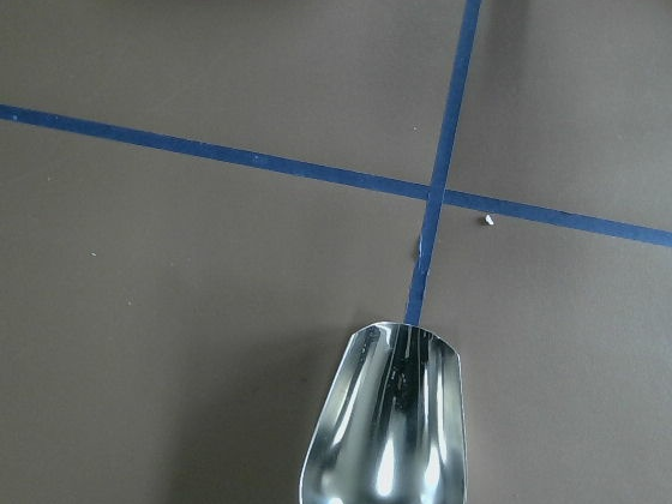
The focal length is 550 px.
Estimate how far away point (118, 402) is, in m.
0.362
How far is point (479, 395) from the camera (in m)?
0.367
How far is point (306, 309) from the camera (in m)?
0.367
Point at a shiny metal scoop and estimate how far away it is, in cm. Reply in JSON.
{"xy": [382, 490], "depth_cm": 33.9}
